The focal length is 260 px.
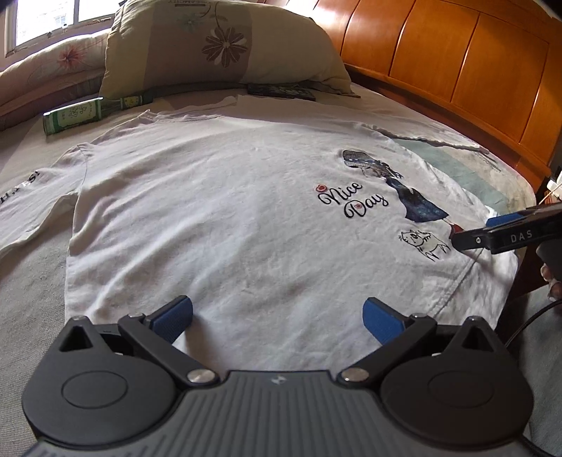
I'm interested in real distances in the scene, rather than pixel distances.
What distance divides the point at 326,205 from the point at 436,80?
0.777 m

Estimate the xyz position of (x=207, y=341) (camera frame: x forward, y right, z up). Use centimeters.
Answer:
(13.4, -4.0, -5.8)

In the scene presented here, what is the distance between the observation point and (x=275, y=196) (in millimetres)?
239

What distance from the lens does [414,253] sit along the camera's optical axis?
0.207 m

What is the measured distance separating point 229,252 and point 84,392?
14.3 cm

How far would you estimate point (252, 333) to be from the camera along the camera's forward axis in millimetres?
142

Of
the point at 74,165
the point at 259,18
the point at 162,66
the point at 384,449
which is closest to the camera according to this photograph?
the point at 384,449

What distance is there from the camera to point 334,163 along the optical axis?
30.7 centimetres

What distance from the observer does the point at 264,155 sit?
11.67 inches

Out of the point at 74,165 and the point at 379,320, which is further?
the point at 74,165

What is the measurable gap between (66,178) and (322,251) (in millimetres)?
305

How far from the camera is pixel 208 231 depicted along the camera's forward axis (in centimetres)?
19.6

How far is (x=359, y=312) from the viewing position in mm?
161

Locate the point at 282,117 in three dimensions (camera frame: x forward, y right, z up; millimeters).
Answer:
(409, 7, 200)

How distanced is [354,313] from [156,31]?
638 mm

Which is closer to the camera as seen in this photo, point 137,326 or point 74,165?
point 137,326

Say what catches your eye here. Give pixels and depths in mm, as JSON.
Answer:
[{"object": "pillow", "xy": [218, 42], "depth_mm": 462}]

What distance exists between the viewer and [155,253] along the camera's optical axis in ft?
0.567
